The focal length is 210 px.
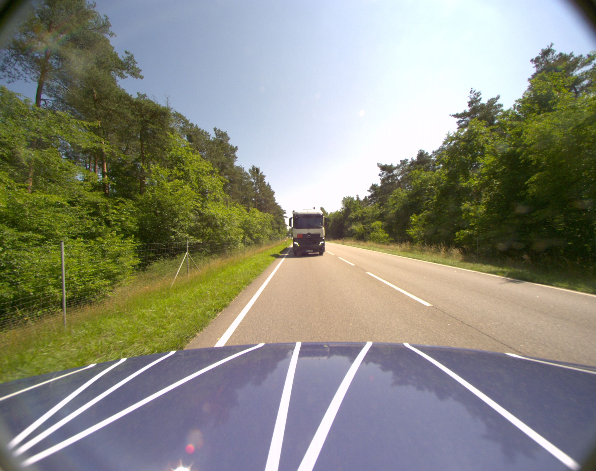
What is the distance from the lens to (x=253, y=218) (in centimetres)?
2814

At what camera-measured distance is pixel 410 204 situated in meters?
26.6

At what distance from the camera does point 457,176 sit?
20.6 metres

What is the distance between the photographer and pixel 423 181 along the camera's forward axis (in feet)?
89.6

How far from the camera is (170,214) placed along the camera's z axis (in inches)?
566

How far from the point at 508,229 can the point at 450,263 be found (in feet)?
17.9

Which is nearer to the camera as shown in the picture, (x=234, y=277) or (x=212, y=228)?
(x=234, y=277)

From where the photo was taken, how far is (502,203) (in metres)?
14.3

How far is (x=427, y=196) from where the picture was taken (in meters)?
24.1

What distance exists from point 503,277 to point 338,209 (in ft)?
230

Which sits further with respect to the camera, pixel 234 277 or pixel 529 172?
pixel 529 172

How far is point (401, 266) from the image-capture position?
405 inches

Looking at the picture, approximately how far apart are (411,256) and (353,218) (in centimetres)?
4602

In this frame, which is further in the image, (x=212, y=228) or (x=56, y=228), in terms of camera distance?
(x=212, y=228)

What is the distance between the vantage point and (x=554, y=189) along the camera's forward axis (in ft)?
28.9

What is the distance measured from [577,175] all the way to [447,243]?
9592 millimetres

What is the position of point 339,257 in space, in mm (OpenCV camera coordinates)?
(2915, 1397, 15315)

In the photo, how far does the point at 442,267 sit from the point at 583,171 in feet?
19.4

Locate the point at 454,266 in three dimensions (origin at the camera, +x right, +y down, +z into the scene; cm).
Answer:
(710, 132, 954)

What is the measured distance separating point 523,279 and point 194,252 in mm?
20088

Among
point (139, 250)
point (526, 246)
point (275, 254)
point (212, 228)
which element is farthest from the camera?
point (212, 228)

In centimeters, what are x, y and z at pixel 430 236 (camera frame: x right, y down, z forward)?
(1131, -14, 1806)

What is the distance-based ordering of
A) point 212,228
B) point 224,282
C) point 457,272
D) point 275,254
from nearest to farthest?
point 224,282 → point 457,272 → point 275,254 → point 212,228
